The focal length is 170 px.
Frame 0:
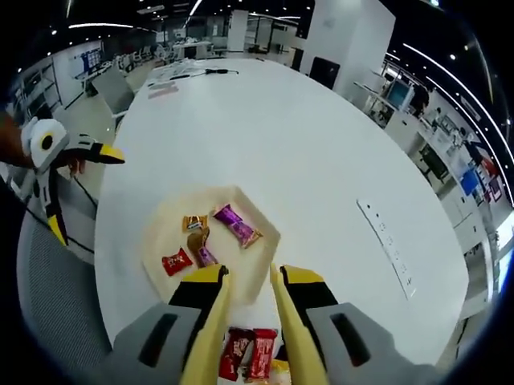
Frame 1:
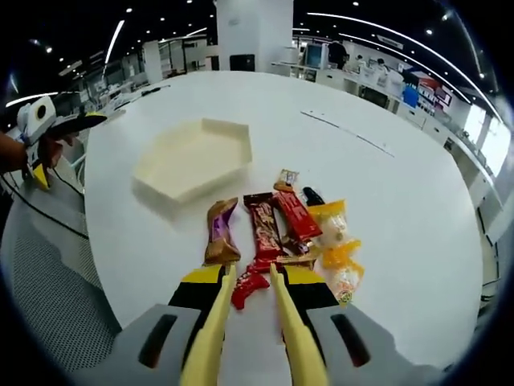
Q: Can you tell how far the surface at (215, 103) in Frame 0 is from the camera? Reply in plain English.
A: 55.1 cm from the camera.
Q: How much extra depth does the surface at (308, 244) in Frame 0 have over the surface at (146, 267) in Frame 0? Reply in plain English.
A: 9.1 cm more distance.
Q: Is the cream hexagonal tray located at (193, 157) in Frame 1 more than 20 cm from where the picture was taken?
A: yes
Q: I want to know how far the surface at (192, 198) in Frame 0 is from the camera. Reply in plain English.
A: It's roughly 28.7 cm from the lens.
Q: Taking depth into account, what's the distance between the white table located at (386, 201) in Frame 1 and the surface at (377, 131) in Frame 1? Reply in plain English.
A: Best guess: 32.7 cm.
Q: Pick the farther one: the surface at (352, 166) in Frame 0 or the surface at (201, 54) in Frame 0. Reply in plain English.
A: The surface at (201, 54) in Frame 0 is more distant.
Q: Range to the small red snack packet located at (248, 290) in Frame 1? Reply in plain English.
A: It's about 13.9 cm away.
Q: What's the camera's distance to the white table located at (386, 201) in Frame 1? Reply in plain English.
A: Estimated at 22.0 cm.
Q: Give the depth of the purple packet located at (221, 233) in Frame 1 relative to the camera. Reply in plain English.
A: Roughly 16.5 cm.
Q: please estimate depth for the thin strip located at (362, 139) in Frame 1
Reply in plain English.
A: Maybe 35.6 cm.
